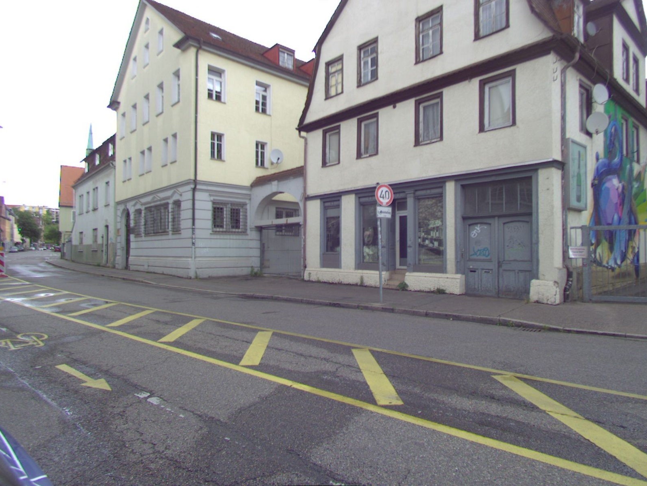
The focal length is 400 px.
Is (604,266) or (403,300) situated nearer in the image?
(403,300)

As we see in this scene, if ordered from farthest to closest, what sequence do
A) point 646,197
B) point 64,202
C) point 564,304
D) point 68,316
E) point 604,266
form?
point 64,202, point 646,197, point 604,266, point 564,304, point 68,316

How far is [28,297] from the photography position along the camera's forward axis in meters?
12.7

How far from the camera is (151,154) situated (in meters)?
22.5

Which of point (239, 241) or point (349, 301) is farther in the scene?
point (239, 241)

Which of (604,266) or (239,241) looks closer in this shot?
(604,266)

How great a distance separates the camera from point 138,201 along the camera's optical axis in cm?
2434

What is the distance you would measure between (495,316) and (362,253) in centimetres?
712

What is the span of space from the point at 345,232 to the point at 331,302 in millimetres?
4963

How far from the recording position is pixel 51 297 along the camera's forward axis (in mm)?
12598

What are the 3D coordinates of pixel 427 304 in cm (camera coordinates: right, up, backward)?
(275, -158, -1067)

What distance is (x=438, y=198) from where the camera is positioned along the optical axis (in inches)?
521

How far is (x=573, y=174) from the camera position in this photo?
433 inches

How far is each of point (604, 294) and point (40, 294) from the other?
18095 mm

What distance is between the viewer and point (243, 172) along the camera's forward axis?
20743 millimetres

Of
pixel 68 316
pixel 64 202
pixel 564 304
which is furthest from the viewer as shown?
pixel 64 202

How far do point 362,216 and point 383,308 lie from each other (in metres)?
5.75

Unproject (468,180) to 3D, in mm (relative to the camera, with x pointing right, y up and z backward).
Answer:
(4407, 1841, -12195)

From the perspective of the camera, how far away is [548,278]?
1053 cm

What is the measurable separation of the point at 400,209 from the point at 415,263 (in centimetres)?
214

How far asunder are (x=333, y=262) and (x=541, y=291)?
26.0 feet

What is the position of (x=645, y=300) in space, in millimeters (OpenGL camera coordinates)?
(8031, -1388, -10028)

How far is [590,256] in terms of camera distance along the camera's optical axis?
34.7 ft
